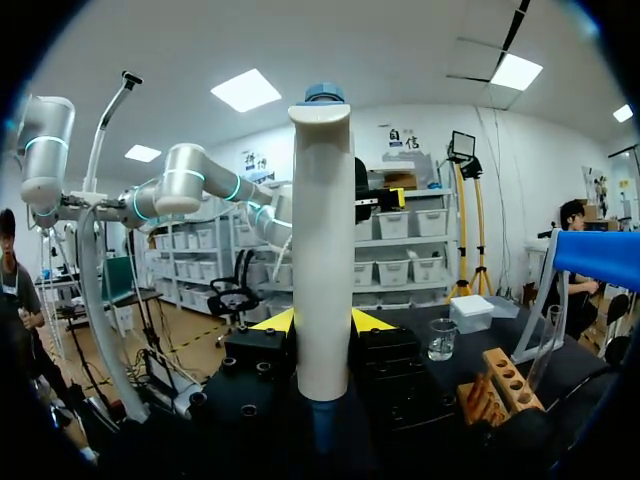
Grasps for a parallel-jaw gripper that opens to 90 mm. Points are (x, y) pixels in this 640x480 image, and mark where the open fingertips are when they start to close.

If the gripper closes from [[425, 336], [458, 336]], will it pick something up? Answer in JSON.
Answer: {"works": true}

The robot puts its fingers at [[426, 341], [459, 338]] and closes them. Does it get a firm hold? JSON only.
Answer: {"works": true}

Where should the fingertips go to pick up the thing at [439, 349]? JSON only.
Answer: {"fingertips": [[423, 336], [460, 337]]}

